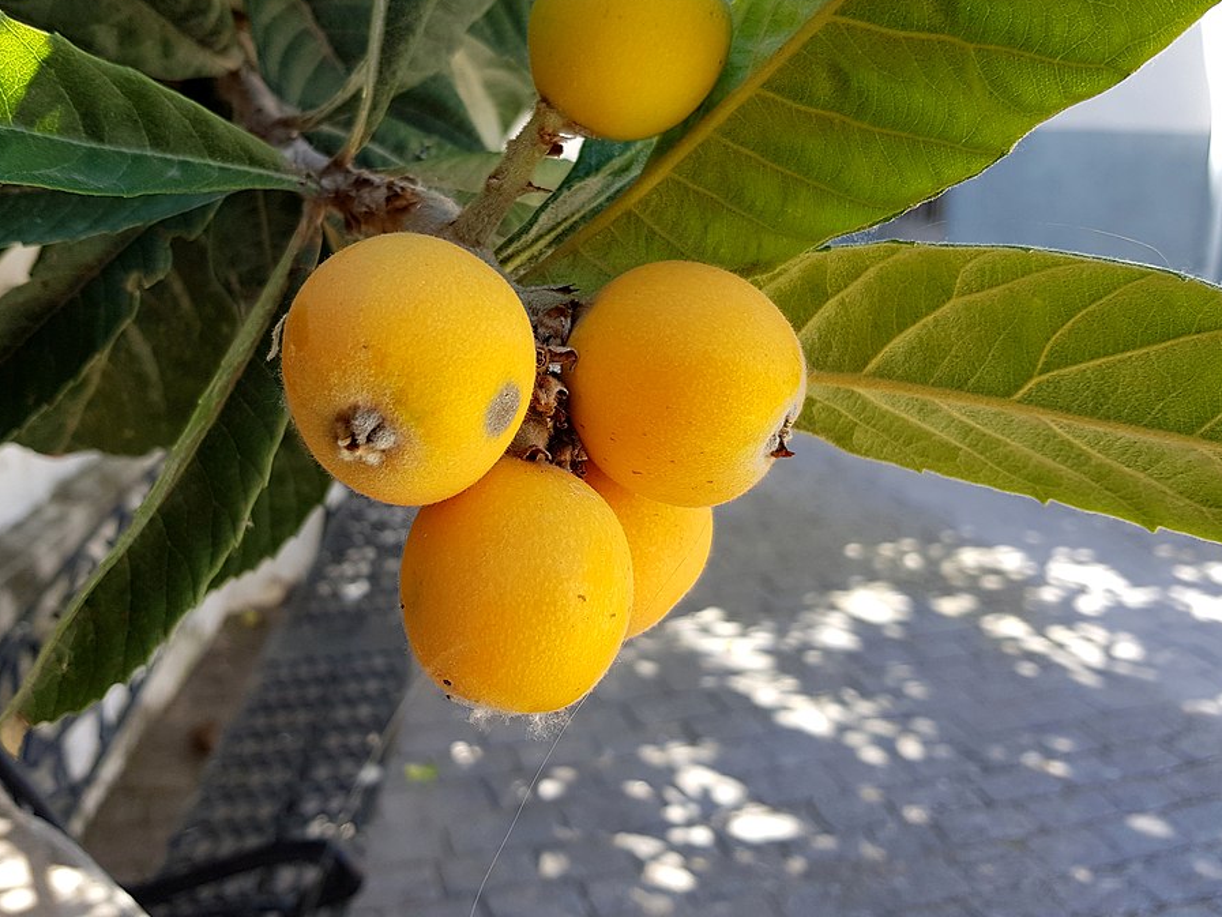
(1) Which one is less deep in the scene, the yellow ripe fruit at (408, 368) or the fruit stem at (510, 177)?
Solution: yellow ripe fruit
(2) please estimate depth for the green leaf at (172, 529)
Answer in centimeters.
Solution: 34.3
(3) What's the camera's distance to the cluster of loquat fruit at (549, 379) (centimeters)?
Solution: 29.0
